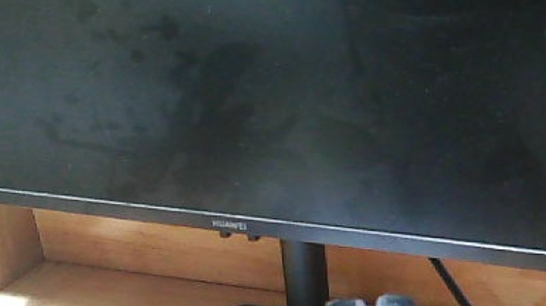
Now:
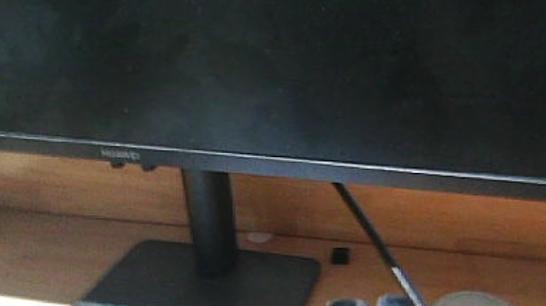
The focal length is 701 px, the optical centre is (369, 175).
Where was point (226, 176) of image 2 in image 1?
[322, 247]
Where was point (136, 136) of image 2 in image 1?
[244, 208]
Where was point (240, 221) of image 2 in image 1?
[334, 290]
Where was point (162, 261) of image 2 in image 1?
out of view
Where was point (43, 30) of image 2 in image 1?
[166, 109]
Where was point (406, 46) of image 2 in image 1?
[508, 126]
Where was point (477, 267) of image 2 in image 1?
out of view
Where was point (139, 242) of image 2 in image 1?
out of view
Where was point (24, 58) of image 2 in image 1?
[147, 134]
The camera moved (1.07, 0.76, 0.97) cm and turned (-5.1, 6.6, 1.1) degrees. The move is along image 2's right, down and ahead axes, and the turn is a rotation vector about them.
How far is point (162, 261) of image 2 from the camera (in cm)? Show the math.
Same point in image 1: out of view, so can't triangulate
Depth by eye ≈ 61.5 cm
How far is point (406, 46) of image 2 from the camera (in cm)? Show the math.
Same point in image 1: (508, 126)
Lens distortion: small
Corrected for the turn = (508, 126) rotated by (5.1, -6.6, -1.1) degrees = (425, 62)
Disparity in x = 425 - 406 = 19 px
Pixels from centre = 425 - 369 = 56 px
Depth = (focal length · move right - pixels from centre · move ahead) / disparity = (701 · 1.07 - 56 · 0.97) / 19 = (750.07 - 54.32) / 19 = 695.75 / 19 = 36.6 cm
